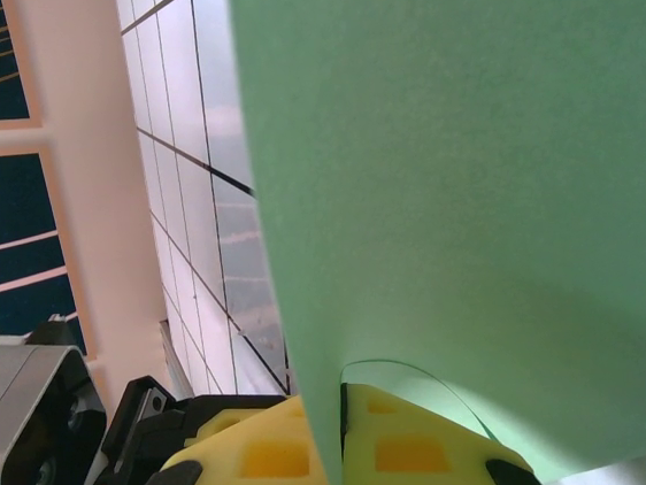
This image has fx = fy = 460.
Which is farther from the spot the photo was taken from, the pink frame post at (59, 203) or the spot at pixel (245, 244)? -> The pink frame post at (59, 203).
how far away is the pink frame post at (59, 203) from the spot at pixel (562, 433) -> 66.0 cm.
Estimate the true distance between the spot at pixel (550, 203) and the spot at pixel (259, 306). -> 18.4 cm.
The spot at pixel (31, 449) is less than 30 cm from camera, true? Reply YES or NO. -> YES.
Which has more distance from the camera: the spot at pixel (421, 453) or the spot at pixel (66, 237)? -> The spot at pixel (66, 237).
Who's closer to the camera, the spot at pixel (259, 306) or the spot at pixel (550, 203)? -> The spot at pixel (550, 203).
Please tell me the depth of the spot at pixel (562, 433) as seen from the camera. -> 9.1 cm.
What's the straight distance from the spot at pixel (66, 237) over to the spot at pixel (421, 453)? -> 66.7 cm.
